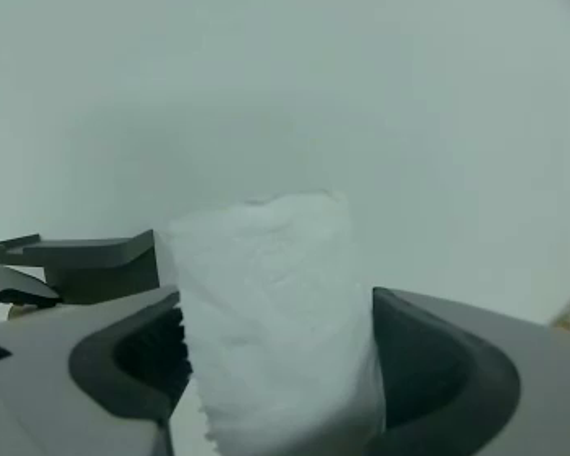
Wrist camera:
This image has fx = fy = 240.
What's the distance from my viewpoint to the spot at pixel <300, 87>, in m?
0.277 m
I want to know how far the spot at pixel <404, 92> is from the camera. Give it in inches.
12.0 in
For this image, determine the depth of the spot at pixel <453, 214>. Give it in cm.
34.8 cm
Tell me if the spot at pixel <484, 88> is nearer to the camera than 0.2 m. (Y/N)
N
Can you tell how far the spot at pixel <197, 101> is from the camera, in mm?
259 mm
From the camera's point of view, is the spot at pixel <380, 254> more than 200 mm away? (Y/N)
Y
